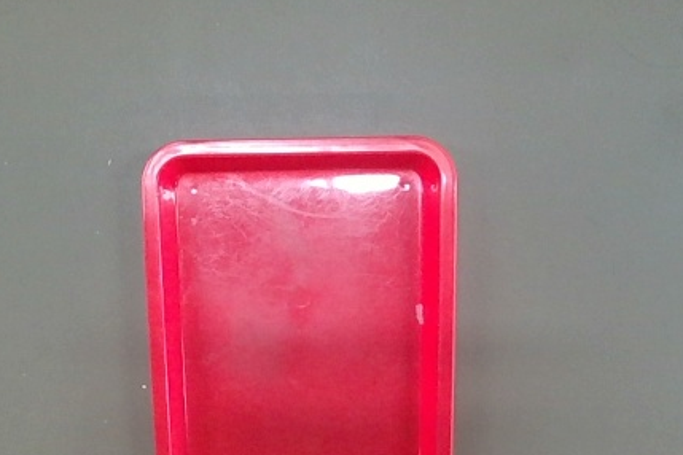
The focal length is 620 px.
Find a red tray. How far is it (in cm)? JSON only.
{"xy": [298, 331], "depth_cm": 56.4}
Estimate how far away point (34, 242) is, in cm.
55.6
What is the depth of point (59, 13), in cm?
52.8
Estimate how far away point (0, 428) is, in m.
0.580
